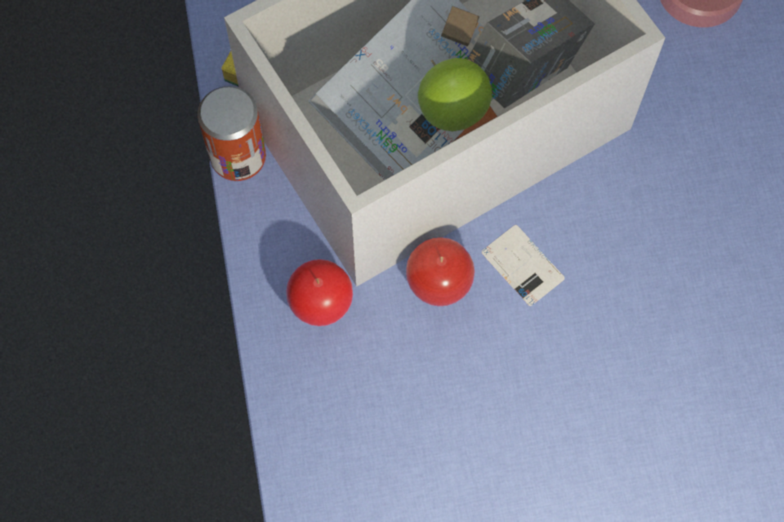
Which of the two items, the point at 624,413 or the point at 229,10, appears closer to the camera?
the point at 624,413

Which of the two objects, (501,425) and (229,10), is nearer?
(501,425)

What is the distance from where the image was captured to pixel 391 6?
5.323 ft

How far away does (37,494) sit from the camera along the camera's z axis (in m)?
2.329

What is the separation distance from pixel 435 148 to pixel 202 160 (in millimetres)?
1093

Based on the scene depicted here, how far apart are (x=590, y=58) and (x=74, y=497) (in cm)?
120.7

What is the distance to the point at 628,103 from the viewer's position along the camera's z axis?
158.1 cm

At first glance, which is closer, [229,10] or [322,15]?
[322,15]

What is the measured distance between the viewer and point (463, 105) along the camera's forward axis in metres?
1.460

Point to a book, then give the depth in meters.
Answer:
[391,88], 1.514 meters

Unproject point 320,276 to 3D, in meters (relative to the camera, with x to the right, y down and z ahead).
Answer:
(-0.078, 0.016, 1.530)

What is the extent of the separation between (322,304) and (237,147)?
0.200 meters

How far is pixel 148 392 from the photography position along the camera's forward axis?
2.390 metres

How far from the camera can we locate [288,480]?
1521mm

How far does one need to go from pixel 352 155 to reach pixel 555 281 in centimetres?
28.1

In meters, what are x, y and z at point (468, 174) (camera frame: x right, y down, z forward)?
(0.081, -0.092, 1.482)

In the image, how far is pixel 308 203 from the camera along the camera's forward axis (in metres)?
1.600

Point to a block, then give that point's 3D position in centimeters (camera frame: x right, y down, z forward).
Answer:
(460, 26), at (7.4, -25.3, 151.5)

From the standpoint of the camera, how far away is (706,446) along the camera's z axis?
1535mm
